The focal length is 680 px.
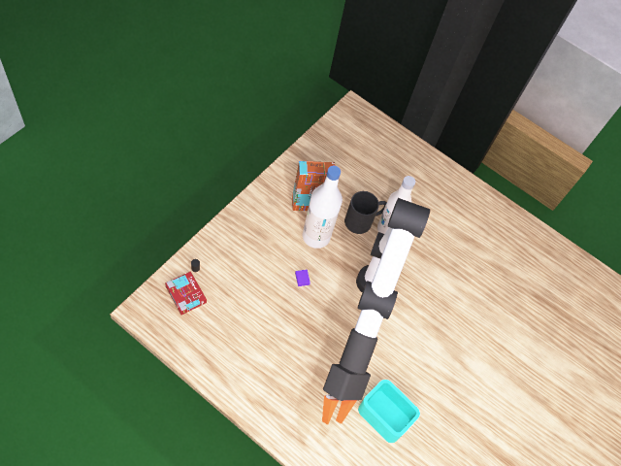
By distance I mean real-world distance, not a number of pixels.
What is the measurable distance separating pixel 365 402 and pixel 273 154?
163.8 cm

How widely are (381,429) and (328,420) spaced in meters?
0.251

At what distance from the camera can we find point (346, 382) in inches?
51.99

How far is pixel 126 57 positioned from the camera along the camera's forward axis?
3148mm

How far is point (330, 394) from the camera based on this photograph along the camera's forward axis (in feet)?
4.385

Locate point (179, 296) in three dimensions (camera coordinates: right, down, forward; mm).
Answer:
(-316, 154, 1656)

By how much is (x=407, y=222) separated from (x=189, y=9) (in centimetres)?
247.5

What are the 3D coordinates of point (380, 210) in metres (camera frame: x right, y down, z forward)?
(0.189, -0.061, 1.842)

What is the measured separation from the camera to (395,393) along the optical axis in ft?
5.171

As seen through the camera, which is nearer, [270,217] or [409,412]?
[409,412]

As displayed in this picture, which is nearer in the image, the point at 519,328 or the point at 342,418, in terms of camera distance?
the point at 342,418

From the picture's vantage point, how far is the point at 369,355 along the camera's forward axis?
1340 mm

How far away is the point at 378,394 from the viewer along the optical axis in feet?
5.321

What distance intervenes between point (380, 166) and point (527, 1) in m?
0.872

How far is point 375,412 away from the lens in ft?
5.033

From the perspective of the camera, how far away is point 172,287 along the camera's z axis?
1.664 m

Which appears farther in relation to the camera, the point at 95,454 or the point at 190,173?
the point at 190,173
